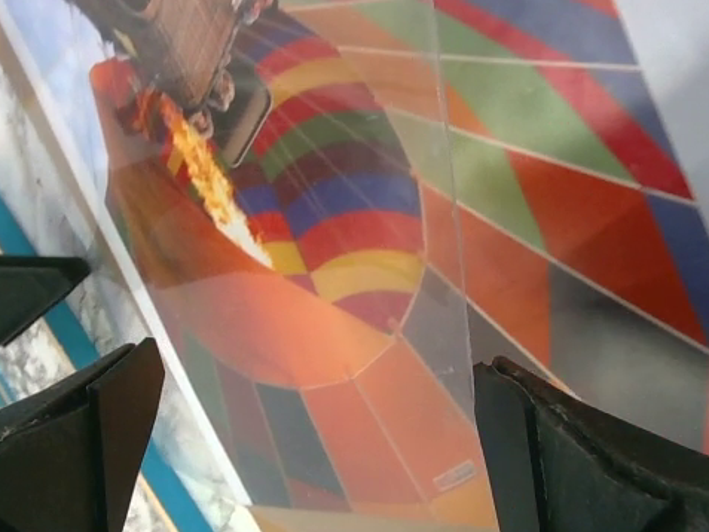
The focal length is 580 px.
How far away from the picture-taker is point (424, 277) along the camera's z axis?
0.186m

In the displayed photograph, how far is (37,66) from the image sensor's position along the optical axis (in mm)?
315

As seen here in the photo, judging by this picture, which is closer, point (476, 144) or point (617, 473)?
point (617, 473)

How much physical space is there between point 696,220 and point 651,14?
0.145 feet

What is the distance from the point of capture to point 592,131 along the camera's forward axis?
137mm

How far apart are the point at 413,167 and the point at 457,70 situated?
0.031 meters

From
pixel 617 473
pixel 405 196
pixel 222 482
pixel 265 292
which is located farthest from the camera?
pixel 222 482

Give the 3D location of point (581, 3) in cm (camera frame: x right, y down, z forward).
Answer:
(4.9, -5.7, 13.0)

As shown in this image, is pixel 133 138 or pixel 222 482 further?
pixel 222 482

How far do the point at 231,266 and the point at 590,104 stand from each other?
167 millimetres

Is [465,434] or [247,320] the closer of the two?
[465,434]

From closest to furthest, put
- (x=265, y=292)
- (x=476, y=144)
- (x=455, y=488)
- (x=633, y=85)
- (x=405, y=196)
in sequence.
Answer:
(x=633, y=85) → (x=476, y=144) → (x=405, y=196) → (x=455, y=488) → (x=265, y=292)

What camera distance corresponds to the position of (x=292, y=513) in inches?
11.92

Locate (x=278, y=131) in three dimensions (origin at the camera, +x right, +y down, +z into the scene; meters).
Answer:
(-0.027, -0.047, 0.207)

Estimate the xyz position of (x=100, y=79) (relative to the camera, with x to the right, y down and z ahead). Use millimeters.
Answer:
(-121, -89, 275)

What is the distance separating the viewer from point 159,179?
0.890ft

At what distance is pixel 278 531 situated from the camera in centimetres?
32.2

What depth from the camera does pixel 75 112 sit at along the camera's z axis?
30.5 cm

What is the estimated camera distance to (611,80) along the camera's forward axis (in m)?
0.131

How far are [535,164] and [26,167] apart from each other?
358 millimetres

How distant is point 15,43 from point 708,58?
13.48 inches

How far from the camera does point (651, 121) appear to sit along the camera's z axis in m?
0.128
